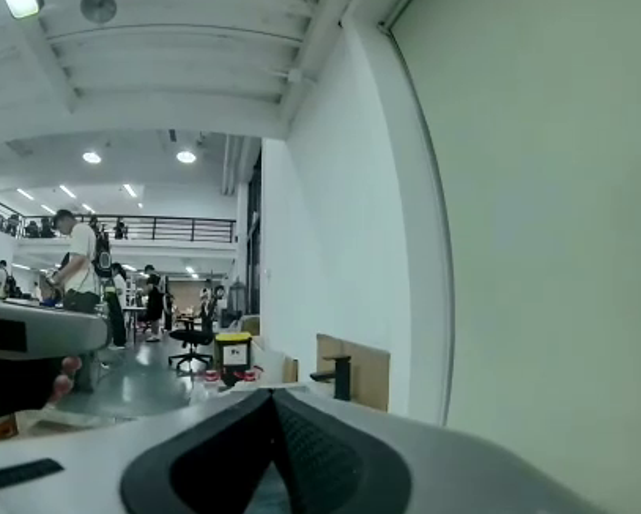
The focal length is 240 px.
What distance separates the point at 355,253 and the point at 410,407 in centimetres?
64.2

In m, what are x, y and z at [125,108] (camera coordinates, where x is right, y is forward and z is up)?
(-1.603, 1.436, 1.340)

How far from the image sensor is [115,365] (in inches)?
89.06

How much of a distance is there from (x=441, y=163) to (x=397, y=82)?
443 mm

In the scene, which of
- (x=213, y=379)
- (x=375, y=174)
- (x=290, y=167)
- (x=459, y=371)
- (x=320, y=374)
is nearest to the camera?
(x=459, y=371)

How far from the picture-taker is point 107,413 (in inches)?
45.61

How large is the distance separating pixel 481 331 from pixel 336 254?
740 mm

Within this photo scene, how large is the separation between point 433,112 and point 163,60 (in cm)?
189.2

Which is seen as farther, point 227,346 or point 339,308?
point 227,346

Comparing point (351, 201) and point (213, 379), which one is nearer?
point (351, 201)

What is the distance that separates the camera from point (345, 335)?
1.061 metres

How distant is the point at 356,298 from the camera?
1.016 metres

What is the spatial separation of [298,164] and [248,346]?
1.846 metres

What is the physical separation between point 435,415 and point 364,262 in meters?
0.617

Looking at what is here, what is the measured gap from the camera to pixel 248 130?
194.3 cm

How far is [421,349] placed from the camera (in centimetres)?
69.3

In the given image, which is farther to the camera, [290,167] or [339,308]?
[290,167]

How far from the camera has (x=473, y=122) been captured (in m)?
0.706

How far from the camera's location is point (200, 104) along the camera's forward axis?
1.727m

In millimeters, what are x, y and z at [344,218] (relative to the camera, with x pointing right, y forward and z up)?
(117, 1177, 189)

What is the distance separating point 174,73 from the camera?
1410 mm

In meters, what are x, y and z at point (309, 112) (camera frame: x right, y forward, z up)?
(-0.051, 1.652, 1.079)

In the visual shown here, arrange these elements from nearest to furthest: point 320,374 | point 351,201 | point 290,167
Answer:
point 320,374, point 351,201, point 290,167
